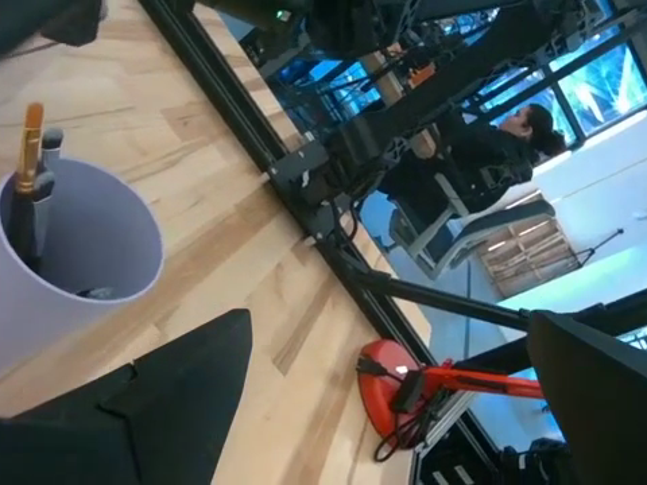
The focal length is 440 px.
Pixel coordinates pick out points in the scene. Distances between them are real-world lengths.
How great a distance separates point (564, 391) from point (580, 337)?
0.042ft

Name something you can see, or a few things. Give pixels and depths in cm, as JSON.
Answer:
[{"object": "brush", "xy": [30, 148], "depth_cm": 19.2}]

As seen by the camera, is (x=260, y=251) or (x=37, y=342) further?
(x=260, y=251)

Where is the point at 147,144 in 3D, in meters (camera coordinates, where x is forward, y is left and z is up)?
(0.464, 0.179, 0.100)

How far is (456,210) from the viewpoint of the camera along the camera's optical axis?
2.031 meters

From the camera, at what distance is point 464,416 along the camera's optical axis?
71.5cm

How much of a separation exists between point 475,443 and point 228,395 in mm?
741

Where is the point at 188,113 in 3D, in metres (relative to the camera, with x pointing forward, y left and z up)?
(0.544, 0.162, 0.156)

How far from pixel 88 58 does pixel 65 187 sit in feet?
0.963

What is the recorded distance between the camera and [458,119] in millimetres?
1915

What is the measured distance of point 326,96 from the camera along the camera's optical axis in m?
2.810

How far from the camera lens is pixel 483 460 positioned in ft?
2.323

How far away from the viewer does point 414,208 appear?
2.182 meters

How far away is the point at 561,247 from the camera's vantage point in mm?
4306

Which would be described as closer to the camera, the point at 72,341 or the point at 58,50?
the point at 72,341

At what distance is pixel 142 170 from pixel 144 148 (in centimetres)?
3.0

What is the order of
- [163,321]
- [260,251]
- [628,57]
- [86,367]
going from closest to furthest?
[86,367] < [163,321] < [260,251] < [628,57]

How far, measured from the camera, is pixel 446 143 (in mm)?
1881
